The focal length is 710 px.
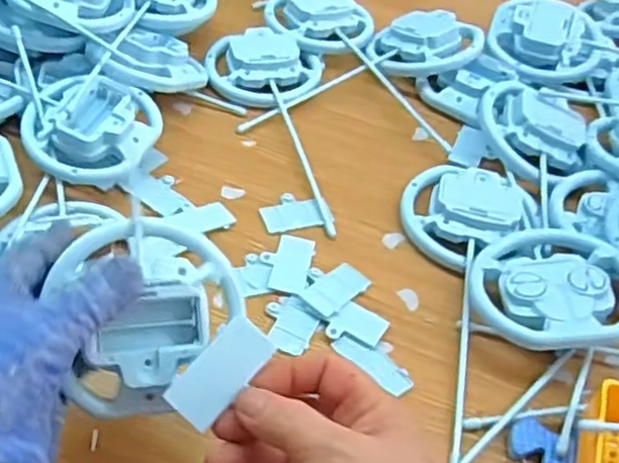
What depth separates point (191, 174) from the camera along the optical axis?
0.565 meters

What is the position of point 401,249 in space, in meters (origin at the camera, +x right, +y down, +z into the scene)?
(0.065, 0.013, 0.539)

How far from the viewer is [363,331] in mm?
475

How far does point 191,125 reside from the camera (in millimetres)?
606

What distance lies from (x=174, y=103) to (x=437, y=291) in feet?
0.923

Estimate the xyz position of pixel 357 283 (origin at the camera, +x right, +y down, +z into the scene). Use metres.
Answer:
(0.031, 0.037, 0.506)

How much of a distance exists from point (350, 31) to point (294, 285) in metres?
0.308

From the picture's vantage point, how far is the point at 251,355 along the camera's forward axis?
1.078 feet

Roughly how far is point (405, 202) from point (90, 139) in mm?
244

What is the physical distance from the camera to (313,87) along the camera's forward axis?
65.2 centimetres

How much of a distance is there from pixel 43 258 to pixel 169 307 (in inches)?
2.73

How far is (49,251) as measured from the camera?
0.353 m

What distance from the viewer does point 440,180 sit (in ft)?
1.835

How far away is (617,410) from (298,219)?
0.801 ft

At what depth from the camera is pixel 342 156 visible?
60.8cm

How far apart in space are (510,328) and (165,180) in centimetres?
27.4

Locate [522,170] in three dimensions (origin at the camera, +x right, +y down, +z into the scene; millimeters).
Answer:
(166, -49, 590)

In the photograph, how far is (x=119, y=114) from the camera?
531 mm
